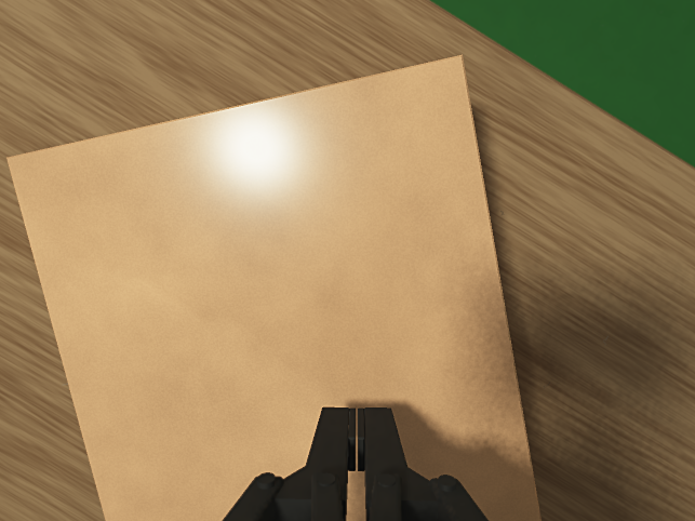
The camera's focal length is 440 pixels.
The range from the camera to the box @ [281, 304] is 18 centimetres.
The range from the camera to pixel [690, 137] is 85 centimetres.
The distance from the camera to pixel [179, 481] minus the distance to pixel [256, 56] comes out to -4 centimetres.
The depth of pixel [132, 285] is 18 centimetres.
